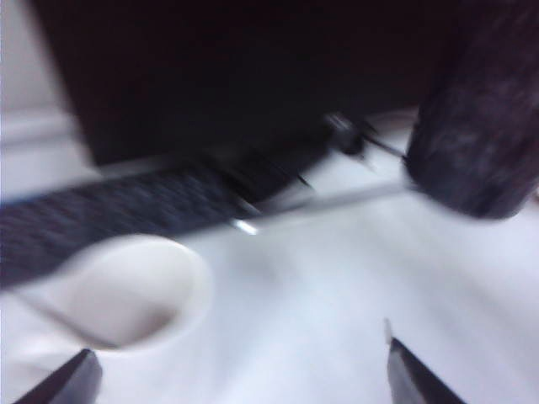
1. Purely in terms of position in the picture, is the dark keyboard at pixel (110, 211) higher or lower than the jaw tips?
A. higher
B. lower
A
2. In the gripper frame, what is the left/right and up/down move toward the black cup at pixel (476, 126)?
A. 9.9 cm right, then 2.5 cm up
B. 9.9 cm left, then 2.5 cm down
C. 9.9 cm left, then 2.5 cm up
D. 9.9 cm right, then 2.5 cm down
A
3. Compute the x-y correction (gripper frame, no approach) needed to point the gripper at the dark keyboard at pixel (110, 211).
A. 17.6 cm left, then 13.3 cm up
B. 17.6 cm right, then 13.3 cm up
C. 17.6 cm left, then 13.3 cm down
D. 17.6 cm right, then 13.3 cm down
C
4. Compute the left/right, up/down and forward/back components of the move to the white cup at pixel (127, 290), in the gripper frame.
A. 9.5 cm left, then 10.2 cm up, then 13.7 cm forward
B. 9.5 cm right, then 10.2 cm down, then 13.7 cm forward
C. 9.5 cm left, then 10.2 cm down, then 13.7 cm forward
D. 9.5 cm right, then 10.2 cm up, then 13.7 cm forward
C
